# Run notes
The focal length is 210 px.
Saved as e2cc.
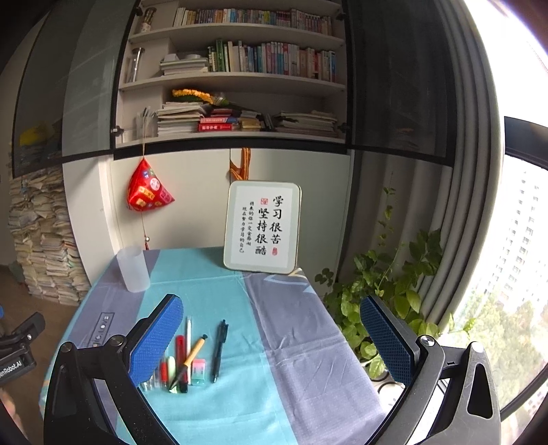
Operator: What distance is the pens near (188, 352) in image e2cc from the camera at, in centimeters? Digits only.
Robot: 29.4
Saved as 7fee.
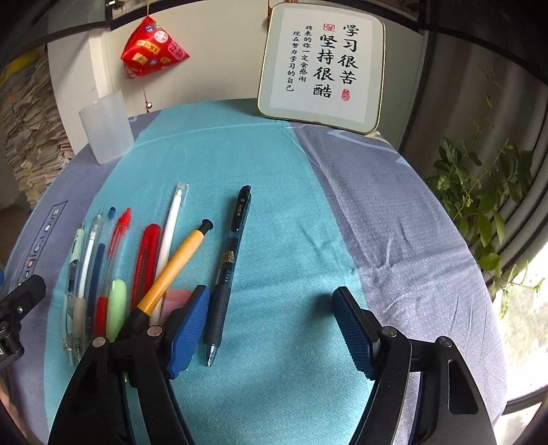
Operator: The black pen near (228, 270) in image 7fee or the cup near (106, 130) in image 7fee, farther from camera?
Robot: cup
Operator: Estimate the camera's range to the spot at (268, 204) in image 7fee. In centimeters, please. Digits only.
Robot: 17.3
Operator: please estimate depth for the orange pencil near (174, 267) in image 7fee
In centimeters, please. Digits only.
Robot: 11.9
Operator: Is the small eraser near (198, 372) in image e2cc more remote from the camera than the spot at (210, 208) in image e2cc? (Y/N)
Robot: N
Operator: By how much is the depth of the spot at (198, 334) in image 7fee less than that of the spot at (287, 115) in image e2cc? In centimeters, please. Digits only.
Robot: 74.8
